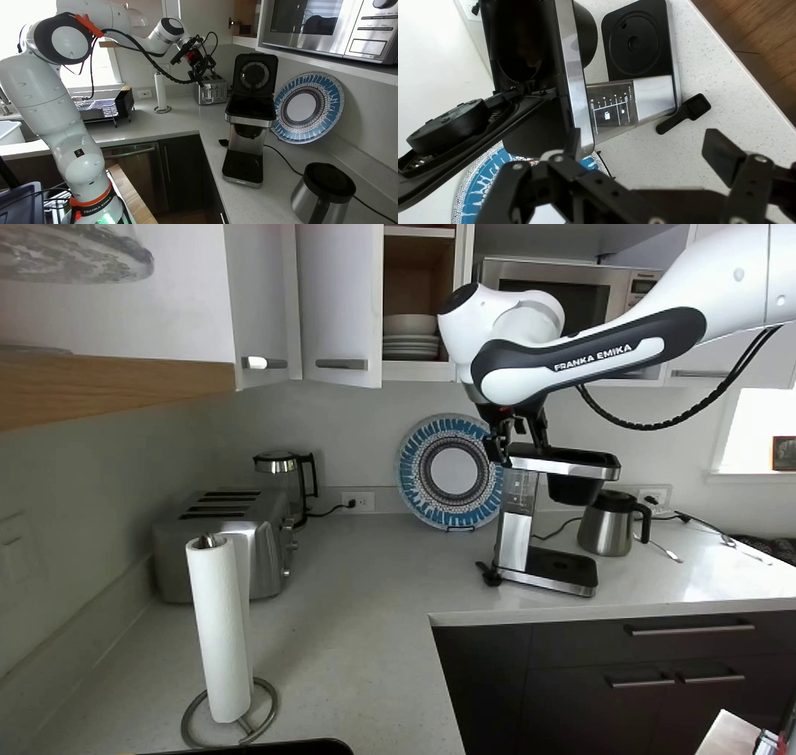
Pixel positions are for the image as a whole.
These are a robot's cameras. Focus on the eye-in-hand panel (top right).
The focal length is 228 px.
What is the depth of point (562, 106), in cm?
25.8
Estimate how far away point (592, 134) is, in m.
0.282
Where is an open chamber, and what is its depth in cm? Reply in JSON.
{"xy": [525, 46], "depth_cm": 30.4}
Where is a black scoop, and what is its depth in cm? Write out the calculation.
Pixel: (684, 113)
Edges: (658, 134), (706, 99)
Size in pixels = sqrt((706 - 658)^2 + (134 - 99)^2) = 59 px
Real size ≈ 14.0 cm
Depth = focal length * real size / size in pixels = 228 * 14.0 / 59 = 54.1 cm
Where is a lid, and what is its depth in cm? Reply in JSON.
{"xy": [460, 134], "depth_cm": 21.8}
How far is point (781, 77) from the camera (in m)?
1.118
